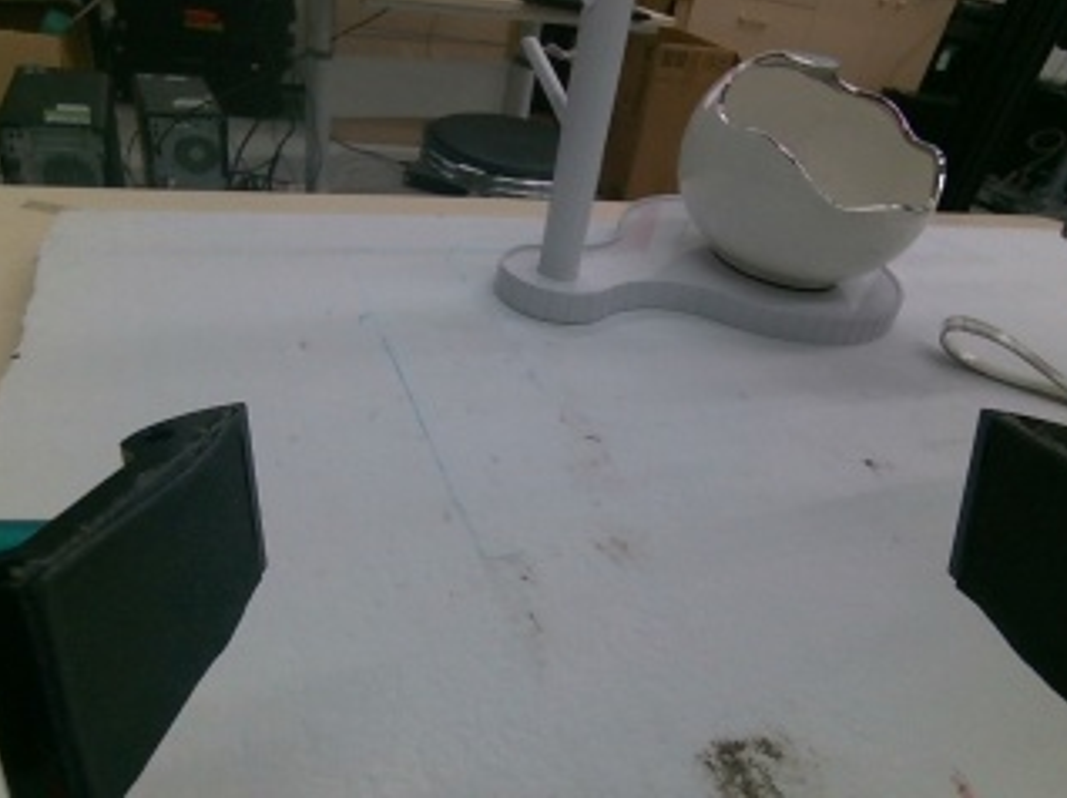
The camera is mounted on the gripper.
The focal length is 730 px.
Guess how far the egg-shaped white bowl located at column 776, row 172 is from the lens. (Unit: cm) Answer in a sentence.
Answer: In this image, the depth of the egg-shaped white bowl located at column 776, row 172 is roughly 34.1 centimeters.
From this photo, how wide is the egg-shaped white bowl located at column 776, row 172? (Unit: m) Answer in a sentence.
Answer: The true width of the egg-shaped white bowl located at column 776, row 172 is 0.124 meters.
